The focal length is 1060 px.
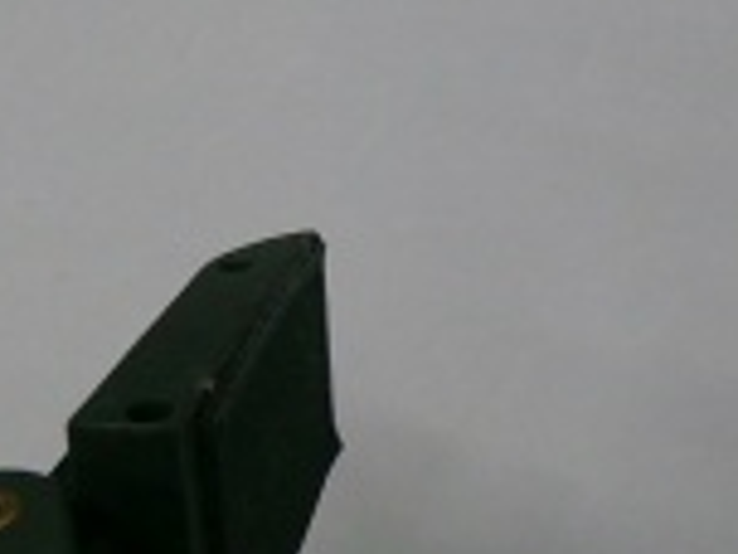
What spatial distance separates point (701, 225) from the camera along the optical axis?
0.20m

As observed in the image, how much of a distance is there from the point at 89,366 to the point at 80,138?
0.204 ft

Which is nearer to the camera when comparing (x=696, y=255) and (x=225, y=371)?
(x=225, y=371)

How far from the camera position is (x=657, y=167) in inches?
8.17

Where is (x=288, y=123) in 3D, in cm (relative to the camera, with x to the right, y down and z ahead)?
(-1.6, -3.2, 22.7)

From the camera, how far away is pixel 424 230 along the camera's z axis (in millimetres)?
202

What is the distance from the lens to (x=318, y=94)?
233mm

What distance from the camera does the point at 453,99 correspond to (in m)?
0.23

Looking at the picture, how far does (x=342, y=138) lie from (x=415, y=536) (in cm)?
9.4

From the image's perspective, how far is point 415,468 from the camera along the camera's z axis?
6.56 inches

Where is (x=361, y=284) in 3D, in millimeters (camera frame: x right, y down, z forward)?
(0, 1, 194)

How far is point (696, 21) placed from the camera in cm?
24.1

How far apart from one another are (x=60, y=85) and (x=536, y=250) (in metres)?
0.12

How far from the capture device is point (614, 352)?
0.582 ft

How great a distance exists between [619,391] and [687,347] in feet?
0.05

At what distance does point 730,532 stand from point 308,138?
118 millimetres

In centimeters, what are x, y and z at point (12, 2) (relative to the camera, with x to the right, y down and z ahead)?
(-8.4, -6.6, 26.8)

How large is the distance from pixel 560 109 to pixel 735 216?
0.05 metres

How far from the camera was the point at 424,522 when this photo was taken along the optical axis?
16.0cm
